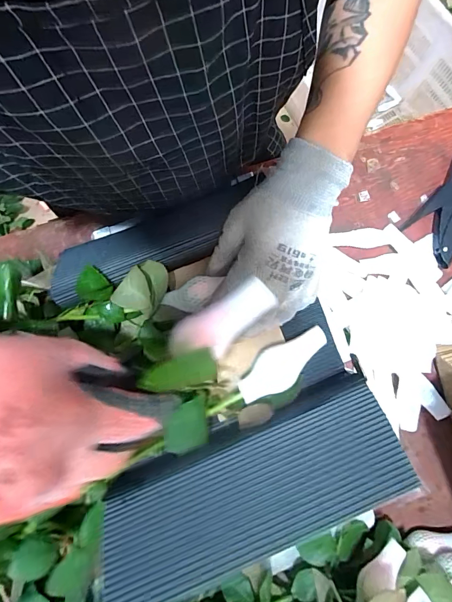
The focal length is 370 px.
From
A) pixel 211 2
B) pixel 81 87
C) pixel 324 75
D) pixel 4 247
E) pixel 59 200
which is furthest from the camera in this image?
pixel 4 247

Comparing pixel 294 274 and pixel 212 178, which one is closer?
pixel 294 274

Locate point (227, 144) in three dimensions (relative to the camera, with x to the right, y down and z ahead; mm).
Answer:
(1, -124, 272)

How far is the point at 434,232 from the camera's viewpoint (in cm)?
44.6

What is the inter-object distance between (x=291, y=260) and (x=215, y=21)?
0.159 metres

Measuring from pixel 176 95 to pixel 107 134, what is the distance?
1.91 inches

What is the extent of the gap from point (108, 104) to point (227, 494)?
0.279 meters

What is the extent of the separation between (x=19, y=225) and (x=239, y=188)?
1.295m

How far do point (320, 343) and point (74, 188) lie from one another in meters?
0.235

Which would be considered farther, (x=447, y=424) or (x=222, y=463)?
(x=447, y=424)

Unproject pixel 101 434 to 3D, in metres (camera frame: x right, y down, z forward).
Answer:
(-0.061, 0.063, 0.208)

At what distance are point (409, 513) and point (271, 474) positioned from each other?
0.265 m

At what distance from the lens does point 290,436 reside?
312 millimetres

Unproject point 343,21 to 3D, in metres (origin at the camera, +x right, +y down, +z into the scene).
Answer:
(0.092, -0.220, 0.245)

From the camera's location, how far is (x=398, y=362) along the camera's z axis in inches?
17.72

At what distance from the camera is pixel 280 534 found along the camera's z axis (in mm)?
286

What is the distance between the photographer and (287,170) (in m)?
0.258

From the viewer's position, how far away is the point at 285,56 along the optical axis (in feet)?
0.708

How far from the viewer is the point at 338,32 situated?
249mm

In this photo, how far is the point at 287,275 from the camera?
267 mm

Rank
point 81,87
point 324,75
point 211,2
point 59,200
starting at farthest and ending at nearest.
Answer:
point 59,200 → point 324,75 → point 81,87 → point 211,2

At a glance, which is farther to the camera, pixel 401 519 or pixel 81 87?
pixel 401 519

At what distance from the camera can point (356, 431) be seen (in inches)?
11.32
